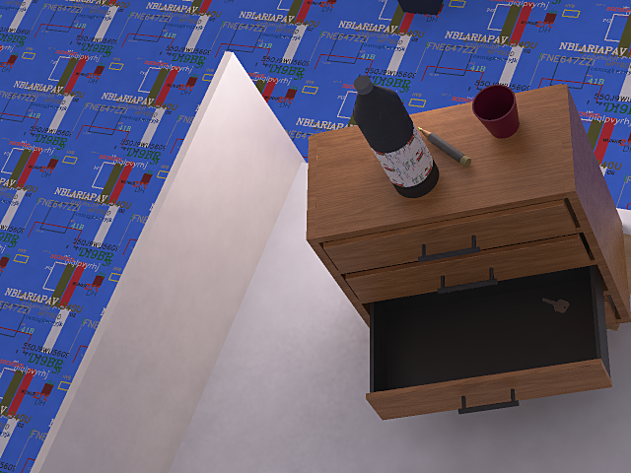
Question: For this image, is pixel [30, 147] less than 4 metres away from the camera?
Answer: no

Question: Which is the more distant of the marker @ [447, 148] and pixel [268, 399]?
Answer: pixel [268, 399]

Question: How far does the bottle @ [393, 139] lie from the point of view of this shot (meters)? Roughly is fine.
Answer: about 2.9 metres

Question: What's the length of the vector from the marker @ [447, 148] to the bottle @ [393, 139] (meters)? Roughly is fine.
Answer: about 0.2 metres

Question: What depth does the camera see pixel [624, 235] at (meters)? Roughly is fine.
Answer: about 3.4 metres

Question: Range to the cup @ [497, 110] (meters)? Roughly is fine.
Answer: about 3.0 metres

